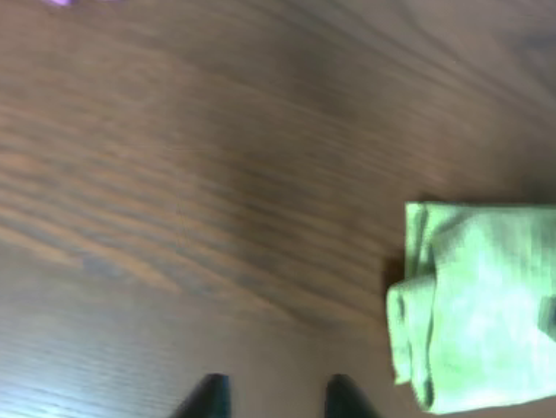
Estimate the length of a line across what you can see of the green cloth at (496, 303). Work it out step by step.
Actual span: about 12.7 cm
Edges: (494, 206), (500, 404)
Span in pixels = sqrt((500 - 494)^2 + (404 - 206)^2) = 198 px
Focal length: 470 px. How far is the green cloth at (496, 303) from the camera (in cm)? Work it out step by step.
Depth = focal length * actual span / span in pixels = 470 * 12.7 / 198 = 30.1 cm
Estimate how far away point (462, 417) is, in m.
0.322
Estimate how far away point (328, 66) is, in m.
0.330
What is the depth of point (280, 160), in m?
0.313
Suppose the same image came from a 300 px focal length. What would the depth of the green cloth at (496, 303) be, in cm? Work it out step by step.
Depth = focal length * actual span / span in pixels = 300 * 12.7 / 198 = 19.2 cm
